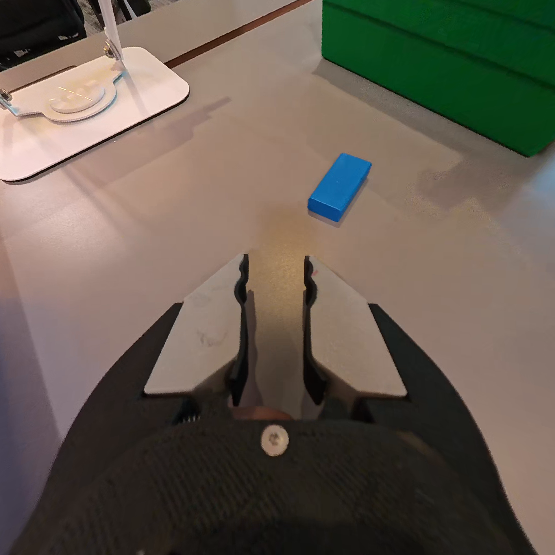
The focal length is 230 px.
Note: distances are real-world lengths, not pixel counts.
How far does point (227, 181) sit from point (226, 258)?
0.08 metres

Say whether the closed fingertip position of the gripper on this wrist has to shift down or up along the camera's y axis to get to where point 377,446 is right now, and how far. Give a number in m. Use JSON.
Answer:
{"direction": "down", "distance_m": 0.050}

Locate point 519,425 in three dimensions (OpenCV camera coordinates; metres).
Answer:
(0.138, 0.085, 0.133)

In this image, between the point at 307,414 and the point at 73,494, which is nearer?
the point at 73,494

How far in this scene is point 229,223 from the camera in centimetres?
20.2

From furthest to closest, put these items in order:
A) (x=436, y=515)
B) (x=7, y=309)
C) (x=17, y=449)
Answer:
(x=7, y=309) > (x=17, y=449) > (x=436, y=515)

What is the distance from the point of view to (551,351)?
0.485 ft

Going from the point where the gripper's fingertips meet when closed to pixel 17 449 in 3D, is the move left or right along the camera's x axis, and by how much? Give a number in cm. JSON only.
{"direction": "left", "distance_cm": 15.7}

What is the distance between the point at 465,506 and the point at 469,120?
1.018 feet

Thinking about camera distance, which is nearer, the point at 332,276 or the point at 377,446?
the point at 377,446

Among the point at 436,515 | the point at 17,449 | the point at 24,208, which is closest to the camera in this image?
the point at 436,515

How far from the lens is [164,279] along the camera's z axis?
18.3 centimetres

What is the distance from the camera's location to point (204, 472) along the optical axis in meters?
0.04

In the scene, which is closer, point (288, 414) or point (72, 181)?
point (288, 414)

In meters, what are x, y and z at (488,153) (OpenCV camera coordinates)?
(0.199, -0.117, 0.219)

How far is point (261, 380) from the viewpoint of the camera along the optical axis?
150mm

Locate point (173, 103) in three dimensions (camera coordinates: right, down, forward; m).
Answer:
(-0.121, -0.204, 0.272)

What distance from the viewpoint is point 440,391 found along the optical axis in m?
0.06

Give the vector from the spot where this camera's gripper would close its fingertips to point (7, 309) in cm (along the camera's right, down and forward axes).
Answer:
(-20.7, 3.9, 2.6)

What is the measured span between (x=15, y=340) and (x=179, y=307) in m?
0.17

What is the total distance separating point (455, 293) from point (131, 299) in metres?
0.24

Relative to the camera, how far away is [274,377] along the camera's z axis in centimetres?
15.0

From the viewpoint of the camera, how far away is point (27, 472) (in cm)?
13.5

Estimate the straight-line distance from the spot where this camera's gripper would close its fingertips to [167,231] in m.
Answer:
0.11

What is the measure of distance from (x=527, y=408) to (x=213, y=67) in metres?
0.45

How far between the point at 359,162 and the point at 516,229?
0.442ft

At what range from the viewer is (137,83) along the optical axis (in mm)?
291
